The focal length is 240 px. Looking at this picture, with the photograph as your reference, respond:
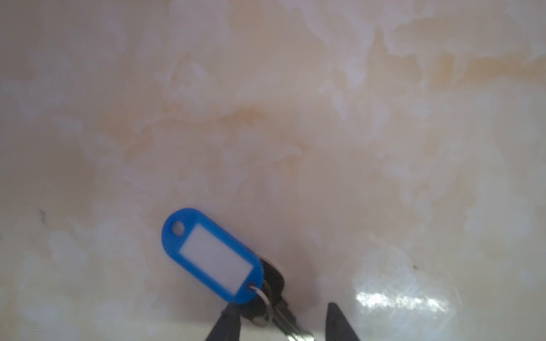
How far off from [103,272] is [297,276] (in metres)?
0.09

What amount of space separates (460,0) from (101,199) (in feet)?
0.54

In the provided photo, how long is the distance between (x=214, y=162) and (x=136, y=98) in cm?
4.1

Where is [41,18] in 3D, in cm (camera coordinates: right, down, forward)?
(-9.7, -5.9, 10.5)

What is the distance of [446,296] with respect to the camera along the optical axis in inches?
3.77

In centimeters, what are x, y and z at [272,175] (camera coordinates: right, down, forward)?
(0.0, 0.2, 10.0)

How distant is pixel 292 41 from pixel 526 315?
14.3cm

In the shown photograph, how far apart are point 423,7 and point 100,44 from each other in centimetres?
12.9

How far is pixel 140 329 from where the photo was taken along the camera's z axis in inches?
4.35

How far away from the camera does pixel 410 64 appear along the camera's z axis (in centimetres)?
9.1

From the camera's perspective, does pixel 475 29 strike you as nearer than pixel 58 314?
Yes

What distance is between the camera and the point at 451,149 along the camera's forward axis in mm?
92

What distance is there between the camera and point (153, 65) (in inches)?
3.99

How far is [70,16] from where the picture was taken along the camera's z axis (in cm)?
10.3

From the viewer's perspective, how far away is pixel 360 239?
98 millimetres

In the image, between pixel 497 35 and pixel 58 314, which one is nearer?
pixel 497 35

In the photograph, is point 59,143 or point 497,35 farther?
point 59,143

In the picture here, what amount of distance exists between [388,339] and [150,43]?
0.15 m

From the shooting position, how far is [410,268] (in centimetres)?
9.6

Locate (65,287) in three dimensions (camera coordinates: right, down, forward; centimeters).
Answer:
(-9.9, 5.2, 11.3)

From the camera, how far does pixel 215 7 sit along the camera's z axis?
0.319 feet
